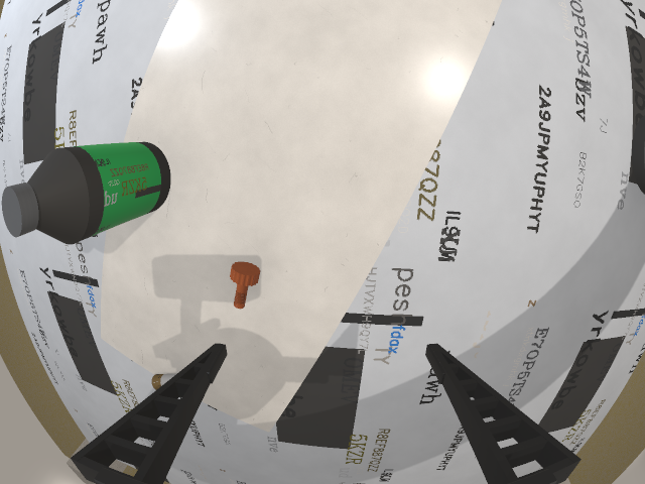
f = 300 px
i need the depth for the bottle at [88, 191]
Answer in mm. Approximately 141 millimetres.
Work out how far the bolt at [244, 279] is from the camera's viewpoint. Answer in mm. 227 millimetres from the camera.
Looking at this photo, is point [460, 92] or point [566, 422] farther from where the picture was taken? Probably point [566, 422].
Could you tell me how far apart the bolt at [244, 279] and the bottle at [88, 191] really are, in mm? 132 millimetres or so.
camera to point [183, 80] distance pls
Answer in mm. It's 206 millimetres away.
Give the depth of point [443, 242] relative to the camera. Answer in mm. The depth is 225 millimetres.
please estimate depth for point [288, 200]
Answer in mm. 228 millimetres or so.
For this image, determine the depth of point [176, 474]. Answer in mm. The camera is 409 millimetres from point [176, 474].
